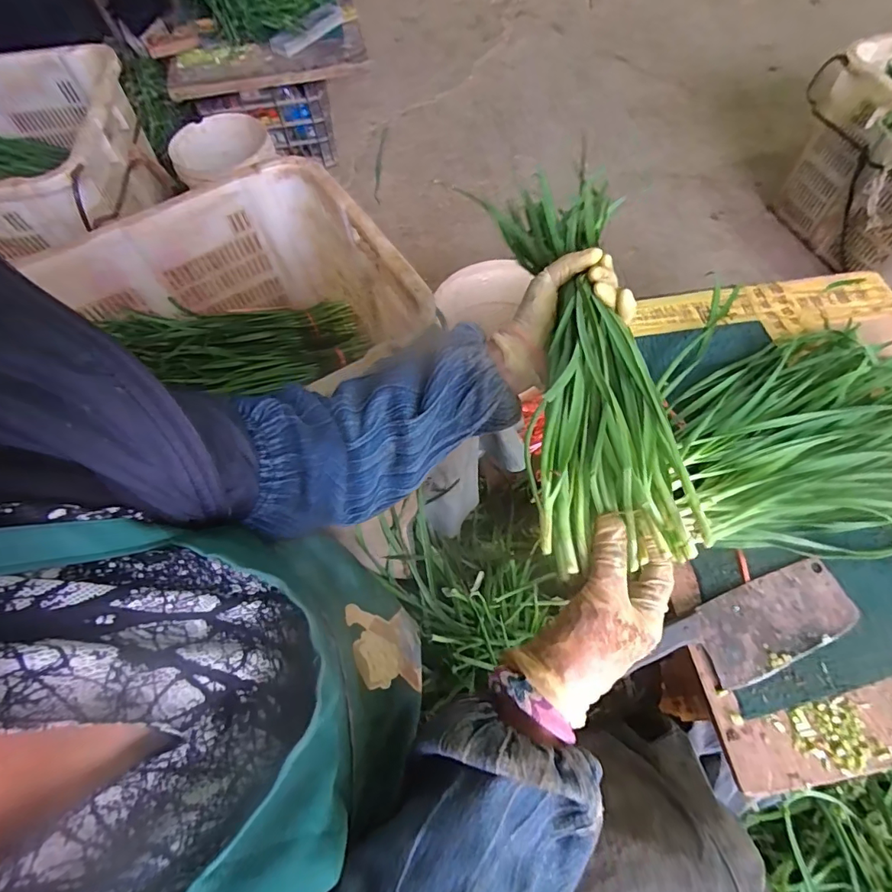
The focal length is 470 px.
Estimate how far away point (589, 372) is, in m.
0.369
